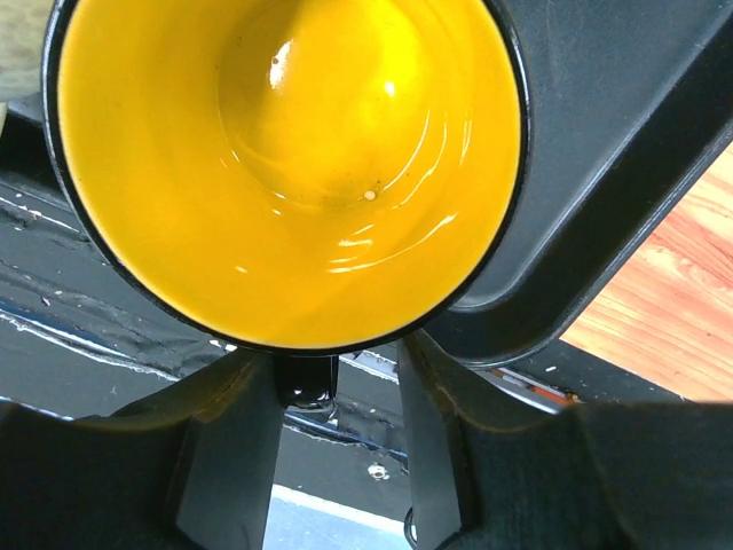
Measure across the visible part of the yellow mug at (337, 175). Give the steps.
Physical size ≈ 8.7 cm
Opposite edges: (71, 175), (515, 175)
Size in the image = 515 − 71 = 444 px
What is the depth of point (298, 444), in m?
0.236
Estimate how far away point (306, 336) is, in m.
0.104
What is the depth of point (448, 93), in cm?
11.3
